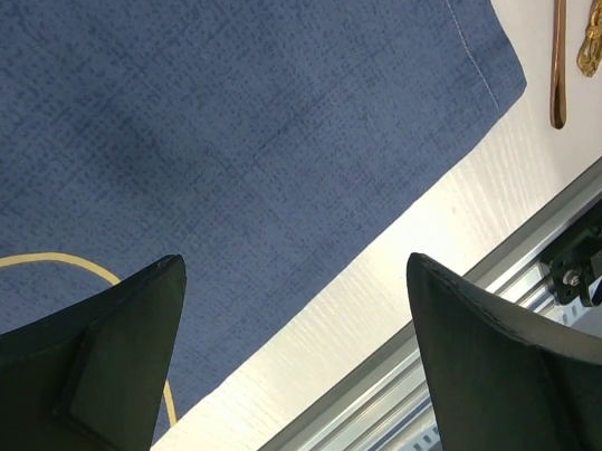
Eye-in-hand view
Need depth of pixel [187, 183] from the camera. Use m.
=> Approximately 0.190 m.
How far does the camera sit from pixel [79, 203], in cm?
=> Around 17.4 cm.
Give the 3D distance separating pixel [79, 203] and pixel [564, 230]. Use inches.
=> About 13.2 in.
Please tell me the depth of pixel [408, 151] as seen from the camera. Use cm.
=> 23.4 cm.
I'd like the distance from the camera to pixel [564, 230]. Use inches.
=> Roughly 13.2 in.
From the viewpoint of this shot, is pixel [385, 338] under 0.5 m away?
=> Yes.
